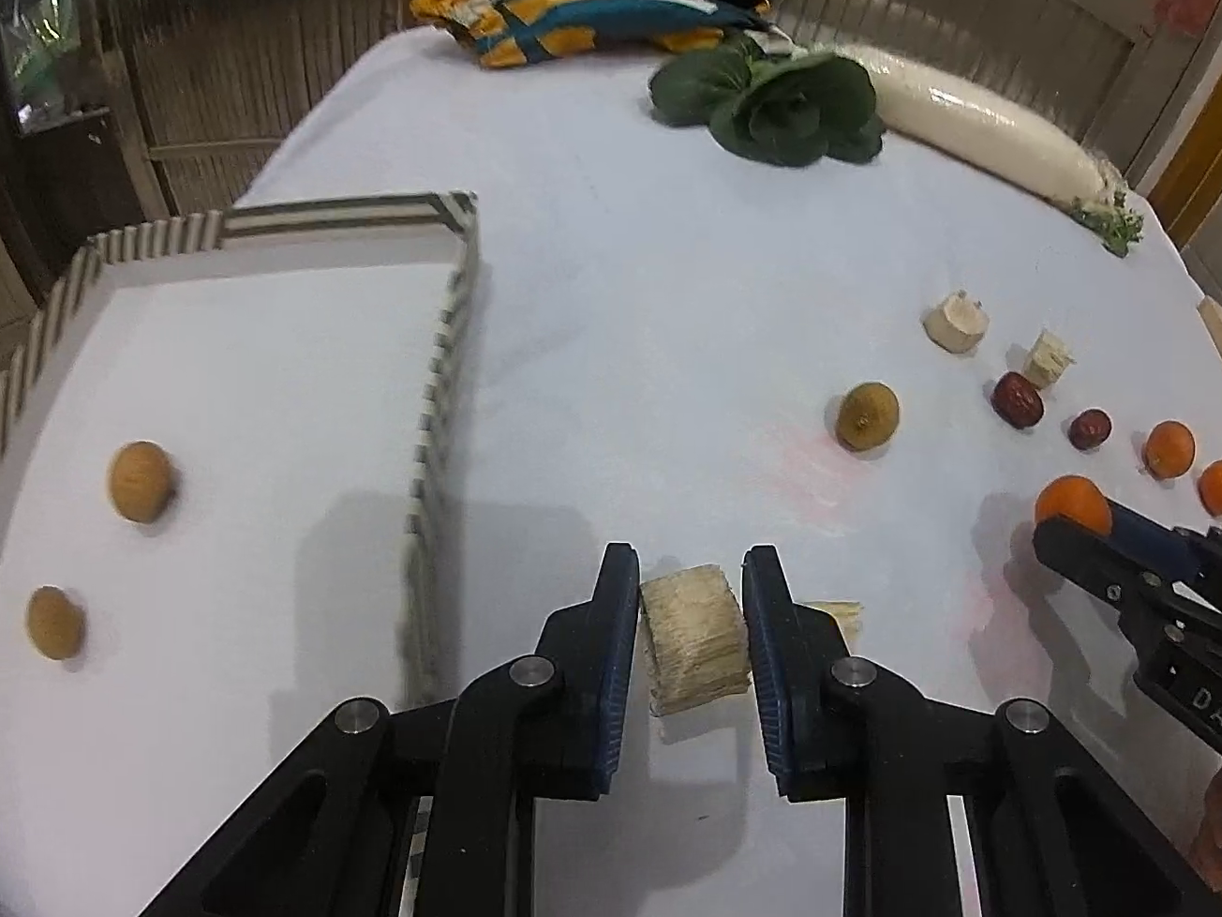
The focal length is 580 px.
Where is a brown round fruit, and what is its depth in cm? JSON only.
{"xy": [869, 410], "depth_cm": 20.4}
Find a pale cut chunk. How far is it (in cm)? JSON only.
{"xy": [692, 617], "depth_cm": 11.9}
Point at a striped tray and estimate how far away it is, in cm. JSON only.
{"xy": [390, 248], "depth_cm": 21.0}
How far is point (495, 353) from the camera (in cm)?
21.1
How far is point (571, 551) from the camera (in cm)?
17.3
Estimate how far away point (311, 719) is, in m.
0.12
